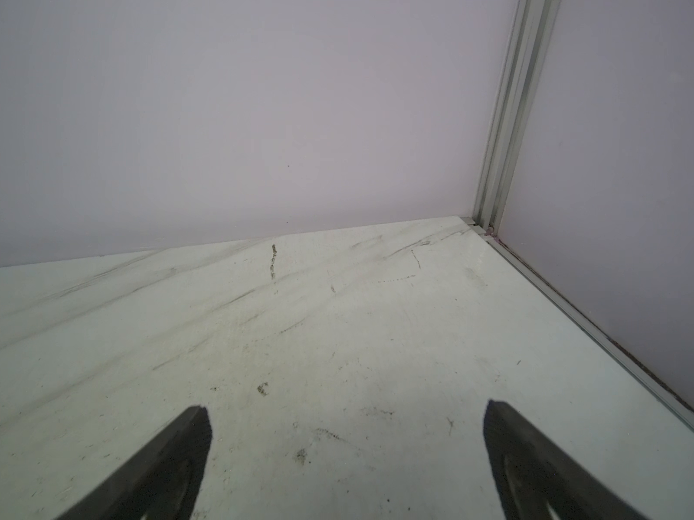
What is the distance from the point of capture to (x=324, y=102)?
363 millimetres

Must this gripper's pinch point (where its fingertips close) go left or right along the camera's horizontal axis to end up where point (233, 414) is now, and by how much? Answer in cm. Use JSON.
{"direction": "left", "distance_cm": 7.9}

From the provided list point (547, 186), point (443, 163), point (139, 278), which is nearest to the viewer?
point (139, 278)

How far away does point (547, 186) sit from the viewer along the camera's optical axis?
0.373 meters

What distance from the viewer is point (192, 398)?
8.68 inches

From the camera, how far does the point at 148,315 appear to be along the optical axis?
287 millimetres

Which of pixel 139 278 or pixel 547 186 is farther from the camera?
pixel 547 186

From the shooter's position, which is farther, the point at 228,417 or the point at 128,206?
the point at 128,206

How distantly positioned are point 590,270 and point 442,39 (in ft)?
1.008

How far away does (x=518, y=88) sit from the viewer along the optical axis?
374 millimetres

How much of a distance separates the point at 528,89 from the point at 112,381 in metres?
0.529

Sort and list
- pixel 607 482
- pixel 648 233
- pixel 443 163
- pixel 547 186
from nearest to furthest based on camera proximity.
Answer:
pixel 607 482 → pixel 648 233 → pixel 547 186 → pixel 443 163

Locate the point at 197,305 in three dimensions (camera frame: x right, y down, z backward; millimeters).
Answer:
(-153, 43, -298)

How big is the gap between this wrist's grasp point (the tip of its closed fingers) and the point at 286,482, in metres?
0.118

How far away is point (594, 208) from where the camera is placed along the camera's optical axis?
0.319 m

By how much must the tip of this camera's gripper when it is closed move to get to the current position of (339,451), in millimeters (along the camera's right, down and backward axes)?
(-3, 68, -96)

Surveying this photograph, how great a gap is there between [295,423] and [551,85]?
1.436ft

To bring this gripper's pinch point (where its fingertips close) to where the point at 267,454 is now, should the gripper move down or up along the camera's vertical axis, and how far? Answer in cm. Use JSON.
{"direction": "down", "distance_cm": 6.9}

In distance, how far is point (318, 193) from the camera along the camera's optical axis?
422 millimetres

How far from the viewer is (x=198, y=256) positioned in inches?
14.47

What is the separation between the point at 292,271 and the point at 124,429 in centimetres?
19.3

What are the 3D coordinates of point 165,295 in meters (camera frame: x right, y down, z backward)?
(-0.194, 0.035, -0.310)

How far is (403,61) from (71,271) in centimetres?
46.6

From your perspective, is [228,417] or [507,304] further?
[507,304]

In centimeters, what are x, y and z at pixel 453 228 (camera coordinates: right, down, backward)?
(15.2, -4.3, -42.0)

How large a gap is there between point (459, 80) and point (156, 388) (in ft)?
1.502

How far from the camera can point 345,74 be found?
0.352 meters
